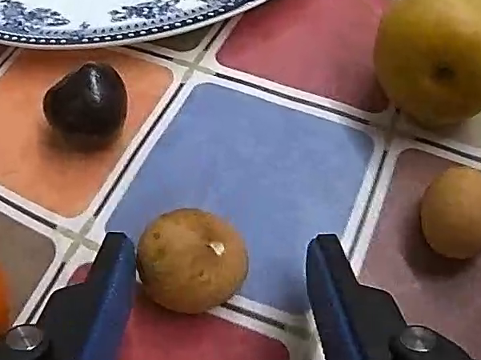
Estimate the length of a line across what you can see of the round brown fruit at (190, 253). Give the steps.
True size ≈ 2.7 cm
Edge pixels: (180, 209), (204, 311)
Size in pixels = √((204 - 180)² + (311 - 209)²) = 105 px
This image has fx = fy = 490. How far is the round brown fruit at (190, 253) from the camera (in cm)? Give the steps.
Depth = focal length × true size / size in pixels = 490 × 2.7 / 105 = 12.6 cm
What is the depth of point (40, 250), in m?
0.141
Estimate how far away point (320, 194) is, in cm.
15.1
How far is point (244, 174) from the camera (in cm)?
15.6
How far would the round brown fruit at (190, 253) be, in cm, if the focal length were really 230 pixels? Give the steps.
Depth = focal length × true size / size in pixels = 230 × 2.7 / 105 = 5.9 cm
